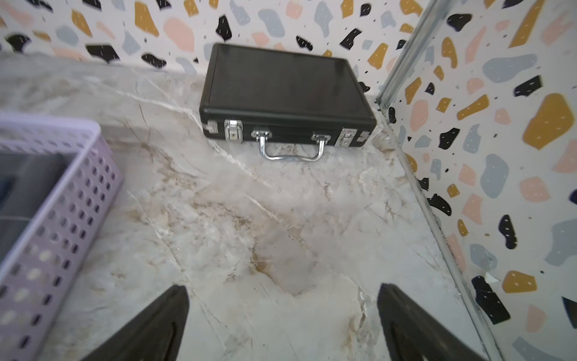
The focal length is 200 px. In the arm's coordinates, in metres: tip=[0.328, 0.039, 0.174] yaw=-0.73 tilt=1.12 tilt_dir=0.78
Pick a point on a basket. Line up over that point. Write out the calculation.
Basket: pixel (61, 223)
Where the gripper would land: (265, 324)
Gap right in the image ≈ -0.202 m
Gap up in the image ≈ 0.065 m
Image right, in the arm's axes = (cos(yaw), sin(yaw)) = (cos(-0.73), sin(-0.73)) = (0.745, -0.667)
Image up, in the arm's axes = (-sin(yaw), cos(yaw)) = (0.667, 0.745)
Move = gap right · image right + gap up · image up = -0.202 · (0.745, -0.667) + 0.065 · (0.667, 0.745) = (-0.107, 0.183) m
Goal = tip + move = (0.328, 0.039) + (-0.107, 0.183) = (0.221, 0.222) m
Length of the move = √((-0.107)² + 0.183²) = 0.212 m
Already lined up (within 0.02 m)? 0.212 ≥ 0.02, so no
